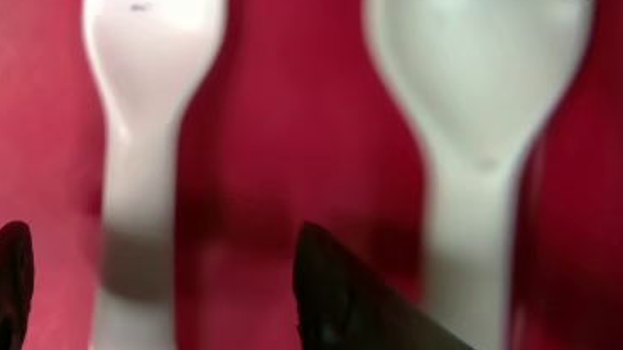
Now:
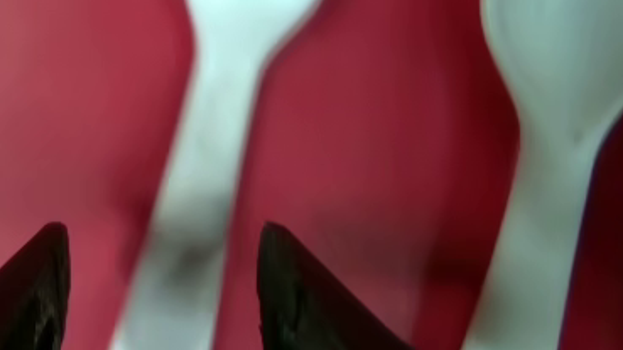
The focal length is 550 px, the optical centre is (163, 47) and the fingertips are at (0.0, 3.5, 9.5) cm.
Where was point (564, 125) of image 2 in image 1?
[473, 155]
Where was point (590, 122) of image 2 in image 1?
[500, 147]
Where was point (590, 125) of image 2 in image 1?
[501, 150]
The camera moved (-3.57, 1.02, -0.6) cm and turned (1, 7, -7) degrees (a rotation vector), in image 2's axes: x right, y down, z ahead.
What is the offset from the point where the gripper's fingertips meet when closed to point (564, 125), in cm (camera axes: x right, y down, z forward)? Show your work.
Match in image 1: (473, 155)
Lens distortion: small
Without the rotation = (473, 155) rotated by (-1, -7, 7) degrees = (376, 190)
Disparity in x = 376 - 564 = -188 px
Pixels from centre = 376 - 163 = 213 px
Depth = (focal length * move right - pixels from centre * move ahead) / disparity = (550 * (-3.57) - 213 * (-0.6)) / (-188) = (-1963.5 - (-127.8)) / (-188) = -1835.7 / (-188) = 9.8 cm
Right of the camera = (x - centre x) * depth / focal length = (564 - 163) * 9.8 / 550 = 7.1 cm
Down from the camera = (y - centre y) * depth / focal length = (125 - 47) * 9.8 / 550 = 1.4 cm
From the fingertips = (right, down, depth) - fingertips = (7.1, 1.4, 9.8) - (0.0, 3.5, 9.5) = (7.1, -2.1, 0.3) cm
Between the fingers? no
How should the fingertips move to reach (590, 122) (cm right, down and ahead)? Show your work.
Match in image 1: (500, 147)
Lens distortion: small
Without the rotation = (500, 147) rotated by (-1, -7, 7) degrees = (401, 185)
Disparity in x = 401 - 590 = -189 px
Pixels from centre = 401 - 163 = 238 px
Depth = (focal length * move right - pixels from centre * move ahead) / disparity = (550 * (-3.57) - 238 * (-0.6)) / (-189) = (-1963.5 - (-142.8)) / (-189) = -1820.7 / (-189) = 9.6 cm
Right of the camera = (x - centre x) * depth / focal length = (590 - 163) * 9.6 / 550 = 7.5 cm
Down from the camera = (y - centre y) * depth / focal length = (122 - 47) * 9.6 / 550 = 1.3 cm
From the fingertips = (right, down, depth) - fingertips = (7.5, 1.3, 9.6) - (0.0, 3.5, 9.5) = (7.5, -2.2, 0.1) cm
Between the fingers? no
